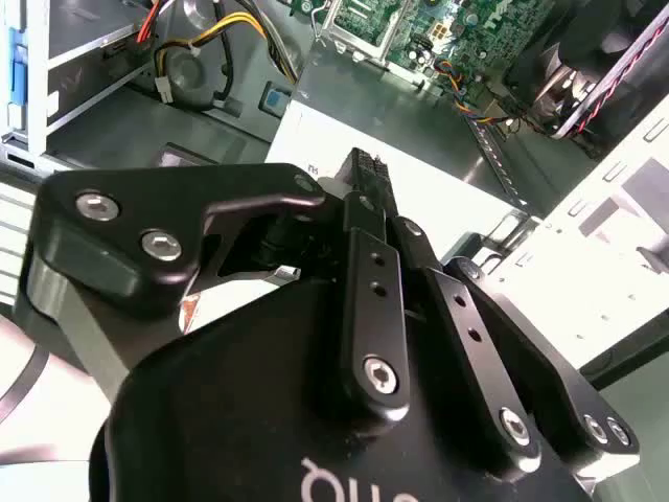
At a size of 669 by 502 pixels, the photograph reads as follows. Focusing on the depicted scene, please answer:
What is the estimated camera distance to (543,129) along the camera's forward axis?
20.5 centimetres

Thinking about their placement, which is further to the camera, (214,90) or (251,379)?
(214,90)

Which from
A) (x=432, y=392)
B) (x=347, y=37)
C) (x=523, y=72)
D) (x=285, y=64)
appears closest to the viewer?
(x=432, y=392)

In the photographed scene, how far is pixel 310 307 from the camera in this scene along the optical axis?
3.44 inches

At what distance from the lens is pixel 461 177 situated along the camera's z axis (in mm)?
218

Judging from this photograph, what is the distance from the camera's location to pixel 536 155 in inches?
10.23

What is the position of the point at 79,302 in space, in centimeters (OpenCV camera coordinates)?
(-4.5, 0.9, 7.3)

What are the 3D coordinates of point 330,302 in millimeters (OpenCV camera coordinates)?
(0, 12, 91)

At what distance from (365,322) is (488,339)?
0.113ft

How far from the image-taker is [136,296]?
0.072 m

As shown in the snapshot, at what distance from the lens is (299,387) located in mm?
70

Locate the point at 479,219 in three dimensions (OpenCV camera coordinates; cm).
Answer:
(8.0, -1.7, 22.6)

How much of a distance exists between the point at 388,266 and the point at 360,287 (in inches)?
0.62

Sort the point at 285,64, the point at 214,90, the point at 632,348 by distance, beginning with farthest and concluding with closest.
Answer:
1. the point at 632,348
2. the point at 214,90
3. the point at 285,64

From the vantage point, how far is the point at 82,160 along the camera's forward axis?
25.9 centimetres

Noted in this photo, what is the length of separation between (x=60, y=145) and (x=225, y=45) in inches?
5.49

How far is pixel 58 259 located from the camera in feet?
0.239

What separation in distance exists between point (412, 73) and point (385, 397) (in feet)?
1.004

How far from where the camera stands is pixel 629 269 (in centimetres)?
44.5

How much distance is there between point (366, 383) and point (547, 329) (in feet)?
1.710

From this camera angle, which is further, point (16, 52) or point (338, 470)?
point (16, 52)

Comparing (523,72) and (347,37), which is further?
(347,37)
